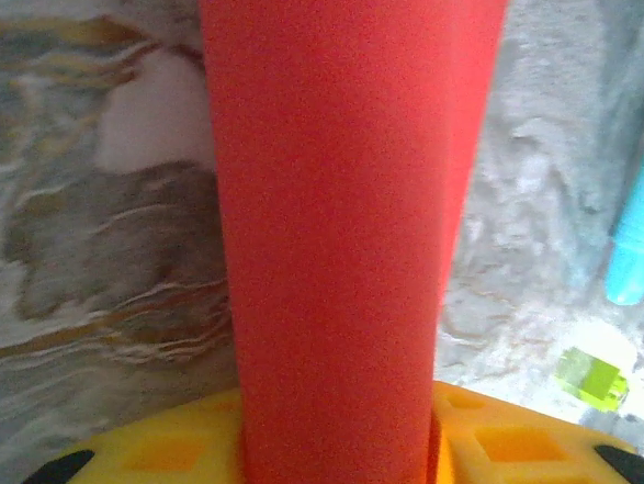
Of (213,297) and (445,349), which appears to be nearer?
(213,297)

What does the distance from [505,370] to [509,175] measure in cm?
10.9

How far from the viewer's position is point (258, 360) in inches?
2.16

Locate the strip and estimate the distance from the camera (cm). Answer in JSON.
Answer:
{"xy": [340, 232], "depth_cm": 4.9}

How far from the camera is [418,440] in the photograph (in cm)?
6.5

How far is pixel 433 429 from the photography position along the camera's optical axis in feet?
0.241

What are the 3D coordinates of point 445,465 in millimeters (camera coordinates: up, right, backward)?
(-36, 20, -67)

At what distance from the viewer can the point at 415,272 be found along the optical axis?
0.053 m

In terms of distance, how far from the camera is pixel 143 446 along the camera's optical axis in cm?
6.8

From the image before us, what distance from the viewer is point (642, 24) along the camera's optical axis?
0.176 meters

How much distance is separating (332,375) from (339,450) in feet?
0.039

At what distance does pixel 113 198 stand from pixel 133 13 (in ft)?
0.083

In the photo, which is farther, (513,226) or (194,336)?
(513,226)

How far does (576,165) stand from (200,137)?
169mm

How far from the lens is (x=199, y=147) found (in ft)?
0.229

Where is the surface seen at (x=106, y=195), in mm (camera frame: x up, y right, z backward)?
(7, -31, -63)

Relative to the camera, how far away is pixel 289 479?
6.0cm

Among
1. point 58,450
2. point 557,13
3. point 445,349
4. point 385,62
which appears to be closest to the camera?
point 385,62
